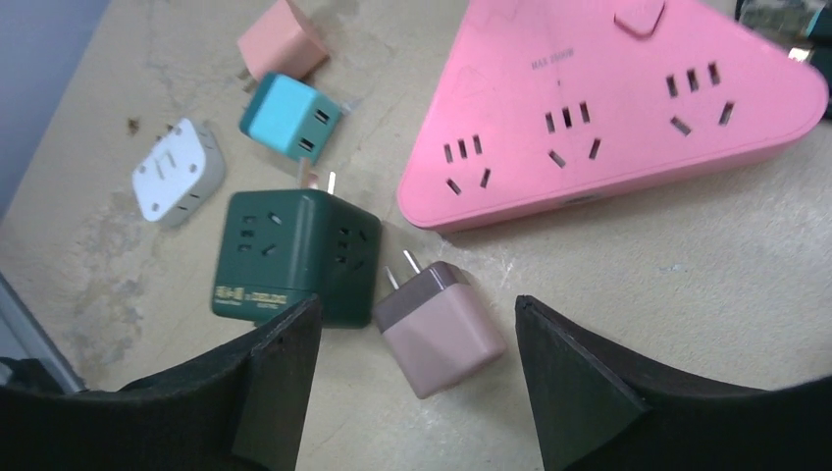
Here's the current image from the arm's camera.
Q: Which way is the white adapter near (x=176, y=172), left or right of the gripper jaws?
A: left
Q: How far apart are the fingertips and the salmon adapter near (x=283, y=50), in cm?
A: 18.9 centimeters
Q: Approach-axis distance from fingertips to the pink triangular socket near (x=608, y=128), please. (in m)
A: 0.052 meters
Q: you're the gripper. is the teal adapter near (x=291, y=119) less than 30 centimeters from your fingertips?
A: yes
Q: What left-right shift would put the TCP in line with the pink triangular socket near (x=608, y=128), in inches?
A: right 2.7 inches
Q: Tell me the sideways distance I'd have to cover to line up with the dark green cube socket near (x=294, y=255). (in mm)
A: left 49 millimeters
